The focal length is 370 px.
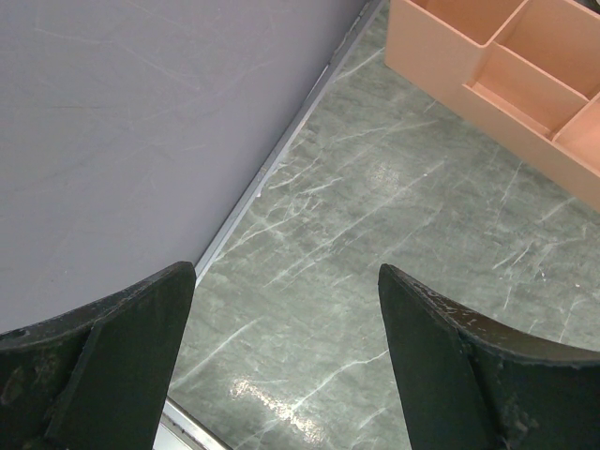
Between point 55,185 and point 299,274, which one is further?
point 299,274

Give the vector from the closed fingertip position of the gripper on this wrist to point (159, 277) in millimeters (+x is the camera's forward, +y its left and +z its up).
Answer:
(-28, 47, 2)

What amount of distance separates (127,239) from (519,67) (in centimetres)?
32.2

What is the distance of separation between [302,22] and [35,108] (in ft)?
0.720

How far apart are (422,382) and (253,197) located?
274 millimetres

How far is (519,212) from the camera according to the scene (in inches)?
12.26

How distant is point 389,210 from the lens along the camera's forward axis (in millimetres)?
328

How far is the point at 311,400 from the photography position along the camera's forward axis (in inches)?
12.13

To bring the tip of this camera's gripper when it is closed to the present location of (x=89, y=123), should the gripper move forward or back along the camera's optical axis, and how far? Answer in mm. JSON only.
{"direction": "forward", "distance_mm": 35}

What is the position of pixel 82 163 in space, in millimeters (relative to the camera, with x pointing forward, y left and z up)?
(194, 115, 34)

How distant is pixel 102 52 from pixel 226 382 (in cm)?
26.7

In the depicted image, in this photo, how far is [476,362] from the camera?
0.222 ft

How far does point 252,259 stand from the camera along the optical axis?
338mm

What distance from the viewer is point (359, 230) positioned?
12.95 inches

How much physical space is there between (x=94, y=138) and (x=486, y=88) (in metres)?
0.313

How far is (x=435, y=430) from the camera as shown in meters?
0.087

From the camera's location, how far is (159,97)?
215 millimetres

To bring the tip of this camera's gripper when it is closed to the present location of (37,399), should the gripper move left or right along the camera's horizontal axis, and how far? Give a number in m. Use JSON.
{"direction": "left", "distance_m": 0.045}

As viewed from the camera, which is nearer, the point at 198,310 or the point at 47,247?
the point at 47,247

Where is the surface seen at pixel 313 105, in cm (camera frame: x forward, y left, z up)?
(35.9, -1.4, 12.0)

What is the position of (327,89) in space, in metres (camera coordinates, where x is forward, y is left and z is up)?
(0.360, -0.028, 0.136)

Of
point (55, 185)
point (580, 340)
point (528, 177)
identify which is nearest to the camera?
point (55, 185)

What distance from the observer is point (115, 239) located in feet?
0.822

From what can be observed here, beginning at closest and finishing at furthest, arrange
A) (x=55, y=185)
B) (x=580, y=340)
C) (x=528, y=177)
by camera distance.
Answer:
(x=55, y=185)
(x=580, y=340)
(x=528, y=177)

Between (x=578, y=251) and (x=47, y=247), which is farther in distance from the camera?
(x=578, y=251)

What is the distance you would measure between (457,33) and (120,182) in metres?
0.251

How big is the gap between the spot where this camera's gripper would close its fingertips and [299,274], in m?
0.182
